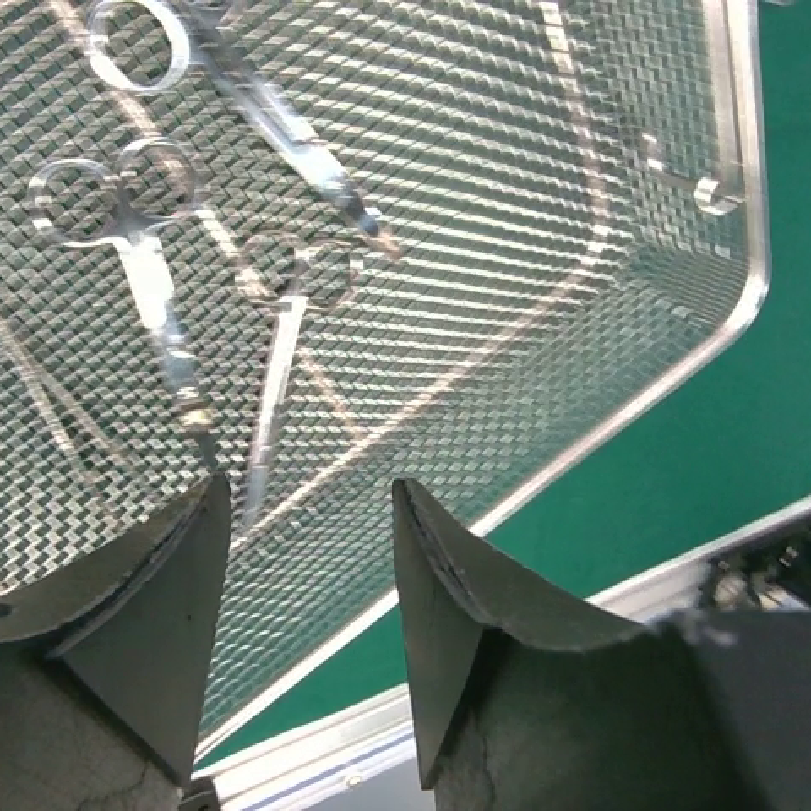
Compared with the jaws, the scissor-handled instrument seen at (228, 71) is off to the left.
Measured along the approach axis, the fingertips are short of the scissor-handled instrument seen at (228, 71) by 13.5 cm.
